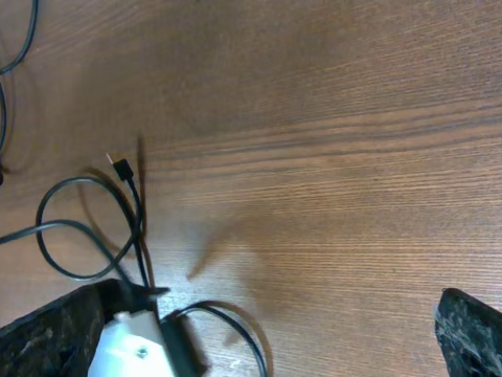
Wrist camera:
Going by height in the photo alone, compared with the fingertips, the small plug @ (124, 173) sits higher.
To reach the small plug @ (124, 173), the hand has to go left.
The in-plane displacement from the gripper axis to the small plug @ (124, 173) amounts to 15.5 cm left and 6.4 cm down.
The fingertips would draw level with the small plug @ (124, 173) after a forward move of 25.8 cm.
